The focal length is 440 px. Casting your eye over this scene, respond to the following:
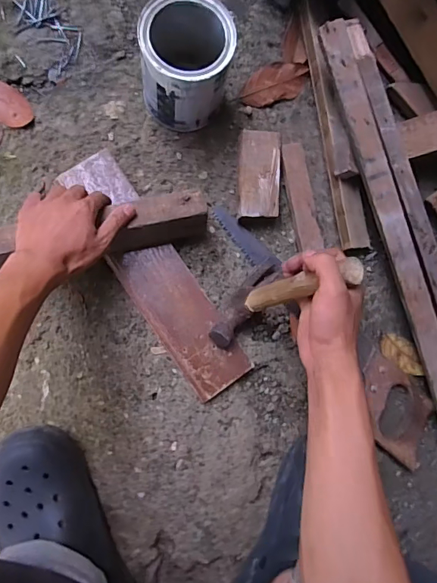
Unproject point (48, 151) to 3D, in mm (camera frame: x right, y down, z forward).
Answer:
(-230, -189, 581)

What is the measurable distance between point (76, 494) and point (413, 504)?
456 millimetres

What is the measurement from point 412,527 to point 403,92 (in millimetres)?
617

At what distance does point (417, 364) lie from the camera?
61.6cm

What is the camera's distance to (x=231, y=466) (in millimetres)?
588

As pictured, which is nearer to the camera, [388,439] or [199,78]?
[199,78]

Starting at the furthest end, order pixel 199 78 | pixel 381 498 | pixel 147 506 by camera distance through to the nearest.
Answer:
pixel 147 506 > pixel 199 78 > pixel 381 498

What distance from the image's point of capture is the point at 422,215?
54.6cm

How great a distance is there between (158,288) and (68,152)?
0.224 meters

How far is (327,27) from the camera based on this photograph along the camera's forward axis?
52.9cm

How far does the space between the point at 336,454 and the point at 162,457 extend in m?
0.282

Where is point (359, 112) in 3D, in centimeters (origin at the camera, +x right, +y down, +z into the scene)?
(17.7, -22.4, 54.1)

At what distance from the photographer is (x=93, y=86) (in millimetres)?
596

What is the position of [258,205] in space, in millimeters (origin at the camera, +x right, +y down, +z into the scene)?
(53, -116, 580)

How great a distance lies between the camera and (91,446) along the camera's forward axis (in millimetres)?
565

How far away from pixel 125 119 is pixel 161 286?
0.237 metres

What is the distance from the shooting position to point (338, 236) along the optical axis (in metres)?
0.606

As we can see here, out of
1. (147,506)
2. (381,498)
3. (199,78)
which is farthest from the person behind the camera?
(147,506)

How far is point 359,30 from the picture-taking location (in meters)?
0.564

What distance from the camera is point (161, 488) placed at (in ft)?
1.886

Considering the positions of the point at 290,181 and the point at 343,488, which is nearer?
the point at 343,488

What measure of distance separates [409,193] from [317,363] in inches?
11.11
